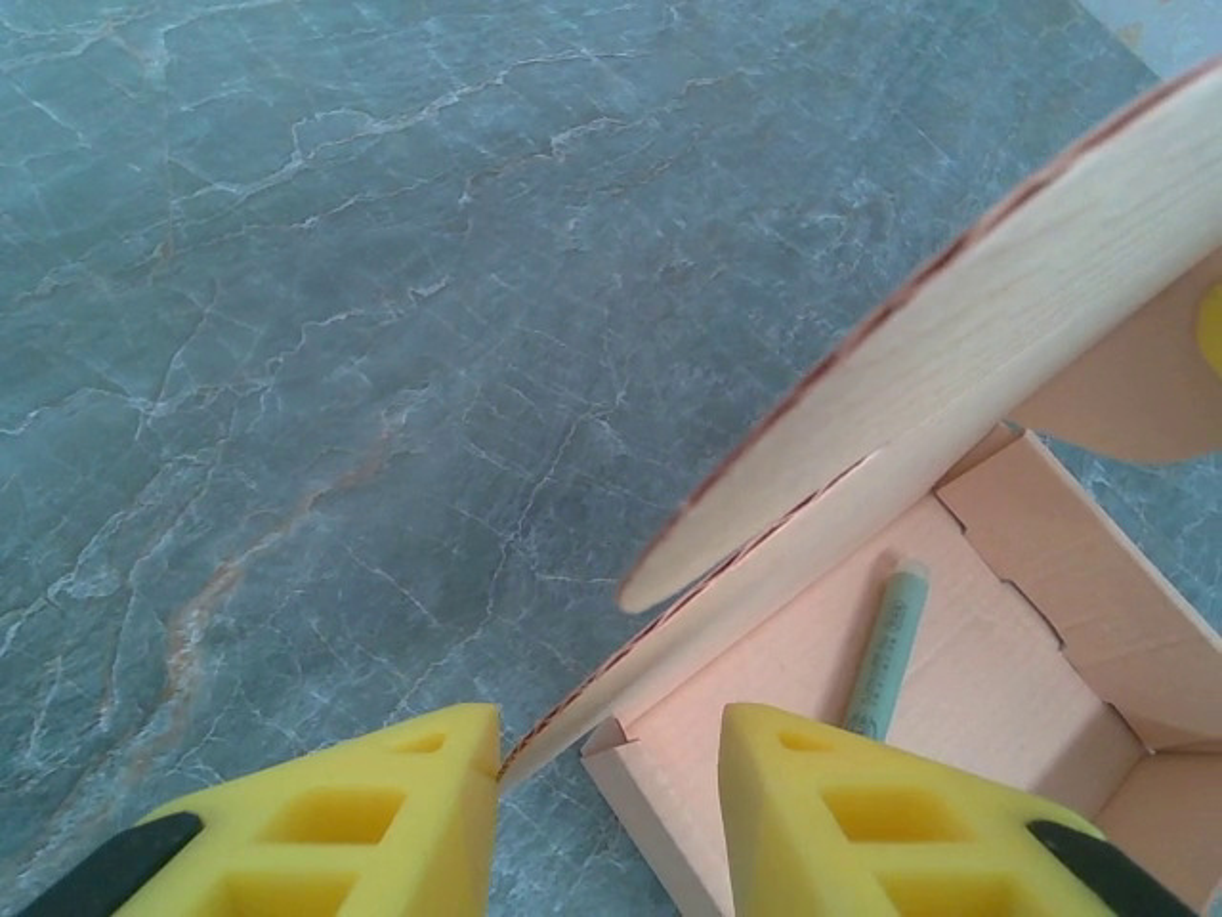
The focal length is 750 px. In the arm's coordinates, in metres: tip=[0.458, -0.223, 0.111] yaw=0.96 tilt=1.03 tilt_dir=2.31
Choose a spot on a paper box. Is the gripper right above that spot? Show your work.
Paper box: at (1062, 679)
Going straight down, the gripper lands at: (475, 815)
Error right in the image ≈ 0.181 m
Error up in the image ≈ 0.043 m
Image right, in the arm's axes = (cos(yaw), sin(yaw)) = (cos(0.96), sin(0.96)) = (0.574, 0.819)
Image up, in the arm's axes = (-sin(yaw), cos(yaw)) = (-0.819, 0.574)
Move = error right × image right + error up × image up = 0.181 × (0.574, 0.819) + 0.043 × (-0.819, 0.574) = (0.069, 0.173) m
Target = tip + move = (0.458, -0.223) + (0.069, 0.173) = (0.527, -0.050) m
Distance to move = √(0.069² + 0.173²) = 0.186 m
Lined up (within 0.02 m)? 0.186 ≥ 0.02, so no
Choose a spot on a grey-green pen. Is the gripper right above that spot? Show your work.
Grey-green pen: at (875, 688)
Going straight down, the gripper lands at: (475, 815)
Error right in the image ≈ 0.106 m
Error up in the image ≈ 0.034 m
Image right, in the arm's axes = (cos(yaw), sin(yaw)) = (cos(0.96), sin(0.96)) = (0.574, 0.819)
Image up, in the arm's axes = (-sin(yaw), cos(yaw)) = (-0.819, 0.574)
Move = error right × image right + error up × image up = 0.106 × (0.574, 0.819) + 0.034 × (-0.819, 0.574) = (0.033, 0.106) m
Target = tip + move = (0.458, -0.223) + (0.033, 0.106) = (0.491, -0.117) m
Distance to move = √(0.033² + 0.106²) = 0.111 m
Lined up (within 0.02 m)? 0.111 ≥ 0.02, so no
